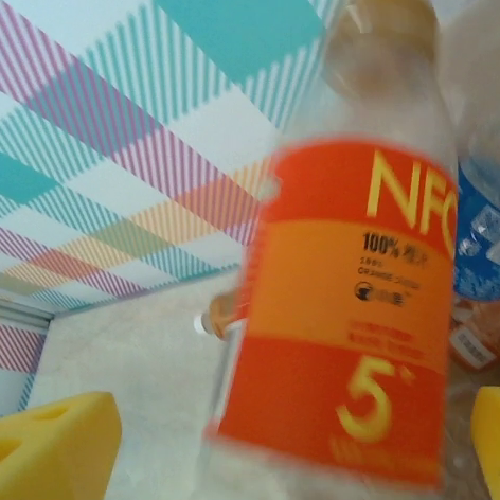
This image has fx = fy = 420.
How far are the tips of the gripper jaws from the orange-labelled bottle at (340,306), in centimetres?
About 2.6 centimetres
